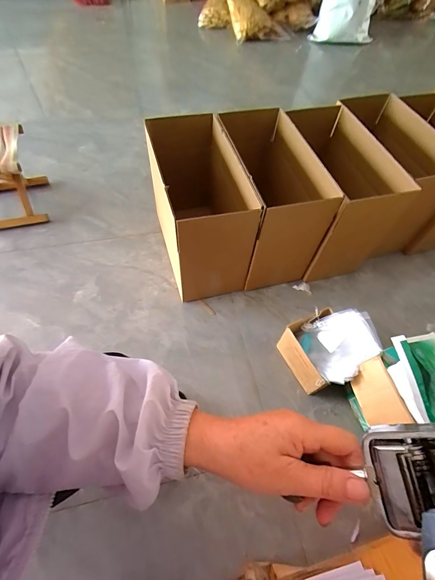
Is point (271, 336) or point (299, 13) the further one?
point (299, 13)

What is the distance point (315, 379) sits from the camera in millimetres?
746

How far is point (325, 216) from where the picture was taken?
77.4 cm

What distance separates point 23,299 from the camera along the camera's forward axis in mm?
984

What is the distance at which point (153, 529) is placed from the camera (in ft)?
2.174

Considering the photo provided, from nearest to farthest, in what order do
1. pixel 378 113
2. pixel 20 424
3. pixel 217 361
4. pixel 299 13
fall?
pixel 20 424
pixel 217 361
pixel 378 113
pixel 299 13

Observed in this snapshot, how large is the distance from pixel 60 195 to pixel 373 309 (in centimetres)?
126.4

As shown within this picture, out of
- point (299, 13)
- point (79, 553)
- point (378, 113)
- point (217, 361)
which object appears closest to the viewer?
point (79, 553)

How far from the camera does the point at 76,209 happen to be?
115.9 centimetres

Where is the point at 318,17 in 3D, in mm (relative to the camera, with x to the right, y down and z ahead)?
(694, -1878, 2042)

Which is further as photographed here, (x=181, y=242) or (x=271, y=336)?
(x=271, y=336)

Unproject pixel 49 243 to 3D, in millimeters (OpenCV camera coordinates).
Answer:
(-611, -171, 1081)

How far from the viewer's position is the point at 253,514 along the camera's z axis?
2.234 ft

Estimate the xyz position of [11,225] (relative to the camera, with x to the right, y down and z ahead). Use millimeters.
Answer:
(-746, -233, 1076)

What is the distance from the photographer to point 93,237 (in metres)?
1.106

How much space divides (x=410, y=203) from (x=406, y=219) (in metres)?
0.093

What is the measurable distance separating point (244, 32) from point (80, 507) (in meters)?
2.604

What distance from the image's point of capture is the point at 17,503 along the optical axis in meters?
0.277

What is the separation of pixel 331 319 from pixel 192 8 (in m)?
2.389

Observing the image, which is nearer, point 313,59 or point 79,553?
point 79,553

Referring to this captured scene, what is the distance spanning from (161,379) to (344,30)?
2.660 meters

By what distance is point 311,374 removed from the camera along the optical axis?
76.0 cm

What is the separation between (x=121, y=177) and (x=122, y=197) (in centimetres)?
12.4
